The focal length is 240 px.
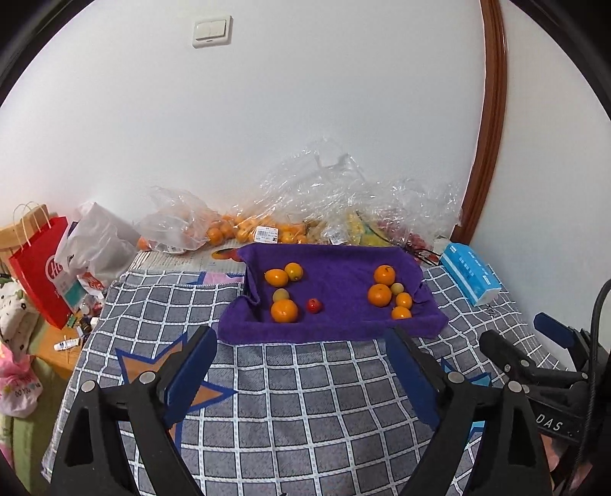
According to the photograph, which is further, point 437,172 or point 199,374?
point 437,172

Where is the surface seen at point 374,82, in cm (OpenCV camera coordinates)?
(17.4, -43.5, 41.6)

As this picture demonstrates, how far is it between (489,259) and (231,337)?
757 millimetres

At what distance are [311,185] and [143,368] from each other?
19.16 inches

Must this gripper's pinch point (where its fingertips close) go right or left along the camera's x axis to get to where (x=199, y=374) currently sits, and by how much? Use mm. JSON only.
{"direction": "left", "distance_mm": 43}

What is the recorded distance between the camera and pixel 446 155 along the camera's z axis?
0.54 metres

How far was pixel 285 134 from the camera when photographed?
0.48 m

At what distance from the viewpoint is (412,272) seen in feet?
1.45

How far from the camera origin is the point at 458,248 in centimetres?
46.3

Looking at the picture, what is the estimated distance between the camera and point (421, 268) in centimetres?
49.6

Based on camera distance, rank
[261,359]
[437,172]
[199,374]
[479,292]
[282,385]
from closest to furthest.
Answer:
[199,374] → [282,385] → [261,359] → [479,292] → [437,172]

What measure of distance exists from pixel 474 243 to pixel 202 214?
81.4cm

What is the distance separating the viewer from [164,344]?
0.29 meters

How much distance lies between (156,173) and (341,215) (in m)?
0.47

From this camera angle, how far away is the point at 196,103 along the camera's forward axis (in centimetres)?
39.9

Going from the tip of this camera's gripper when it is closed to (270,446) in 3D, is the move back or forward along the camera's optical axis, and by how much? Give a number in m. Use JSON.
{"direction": "forward", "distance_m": 0.070}

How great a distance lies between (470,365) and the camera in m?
0.29

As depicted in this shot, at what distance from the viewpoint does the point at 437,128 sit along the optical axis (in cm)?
49.1

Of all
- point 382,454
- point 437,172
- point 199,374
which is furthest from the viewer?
point 437,172

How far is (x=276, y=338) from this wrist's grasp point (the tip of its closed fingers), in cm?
20.7

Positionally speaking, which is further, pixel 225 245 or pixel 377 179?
pixel 377 179

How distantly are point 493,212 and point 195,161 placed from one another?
0.86 metres

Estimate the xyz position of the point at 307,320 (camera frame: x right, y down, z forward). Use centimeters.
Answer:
(1.0, 8.7, 36.2)

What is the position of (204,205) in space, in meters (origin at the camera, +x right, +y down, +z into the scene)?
(-0.204, -0.126, 0.452)

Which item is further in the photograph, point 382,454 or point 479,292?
point 479,292

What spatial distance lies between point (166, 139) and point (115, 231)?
263 mm

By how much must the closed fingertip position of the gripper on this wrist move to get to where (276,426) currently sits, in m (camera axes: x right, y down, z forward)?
(-0.029, 0.150, 0.092)
